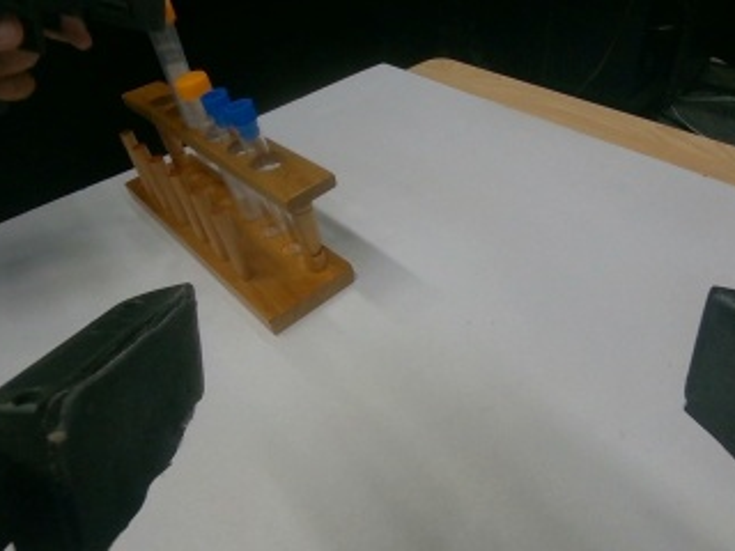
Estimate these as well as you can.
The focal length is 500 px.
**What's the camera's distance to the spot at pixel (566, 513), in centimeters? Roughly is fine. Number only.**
22

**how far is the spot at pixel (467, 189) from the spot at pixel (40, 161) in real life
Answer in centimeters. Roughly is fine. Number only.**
69

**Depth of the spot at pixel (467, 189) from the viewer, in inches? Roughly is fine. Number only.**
16

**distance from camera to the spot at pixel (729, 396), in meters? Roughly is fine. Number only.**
0.08

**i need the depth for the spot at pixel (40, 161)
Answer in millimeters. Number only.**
770

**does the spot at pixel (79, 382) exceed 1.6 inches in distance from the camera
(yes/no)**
Yes.

